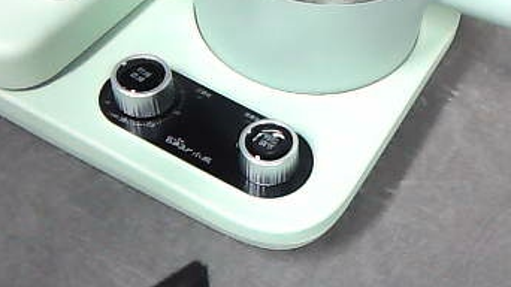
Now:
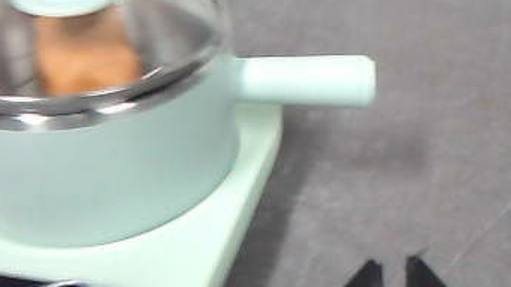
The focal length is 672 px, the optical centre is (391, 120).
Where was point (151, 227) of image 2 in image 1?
[338, 91]
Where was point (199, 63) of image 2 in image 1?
out of view
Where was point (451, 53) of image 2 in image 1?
out of view
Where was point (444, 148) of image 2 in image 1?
out of view
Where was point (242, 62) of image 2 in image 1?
out of view
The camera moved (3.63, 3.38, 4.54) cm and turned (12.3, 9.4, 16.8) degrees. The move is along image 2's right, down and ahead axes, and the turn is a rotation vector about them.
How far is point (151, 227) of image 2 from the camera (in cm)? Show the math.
In image 1: (338, 91)
Lens distortion: small
Corrected for the turn = (338, 91) rotated by (-12.3, -9.4, -16.8) degrees = (239, 270)
Shift in x = 239 − 151 = 88 px
Pixels from centre = 239 − 391 = -152 px
Depth = (focal length × move right − pixels from centre × move ahead) / shift = (672 × 3.63 − (-152) × 4.54) / 88 = (2439.36 − (-690.08)) / 88 = 3129.44 / 88 = 35.6 cm
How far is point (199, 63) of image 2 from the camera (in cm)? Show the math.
In image 1: out of view, so can't triangulate
Depth ≈ 34.1 cm
